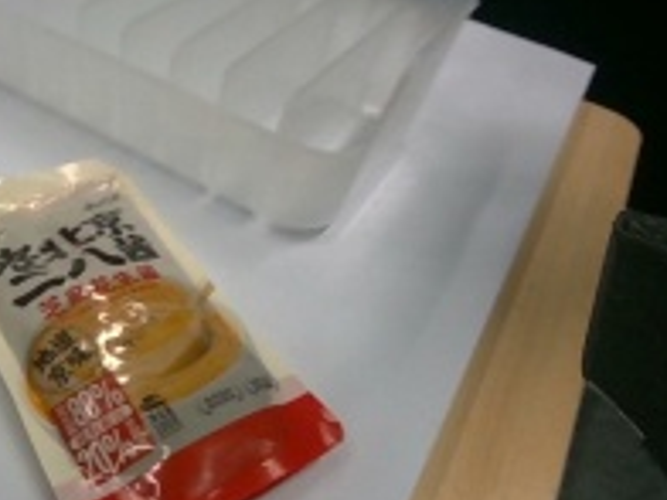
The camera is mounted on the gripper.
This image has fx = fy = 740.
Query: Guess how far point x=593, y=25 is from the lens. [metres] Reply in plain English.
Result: Close to 1.213 metres.
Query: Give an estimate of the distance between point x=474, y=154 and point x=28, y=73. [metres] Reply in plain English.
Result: It's about 0.240 metres.
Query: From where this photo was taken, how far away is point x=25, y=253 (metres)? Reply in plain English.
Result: Maybe 0.263 metres.
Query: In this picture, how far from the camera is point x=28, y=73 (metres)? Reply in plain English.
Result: That's 0.332 metres.
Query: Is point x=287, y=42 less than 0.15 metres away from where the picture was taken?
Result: Nope
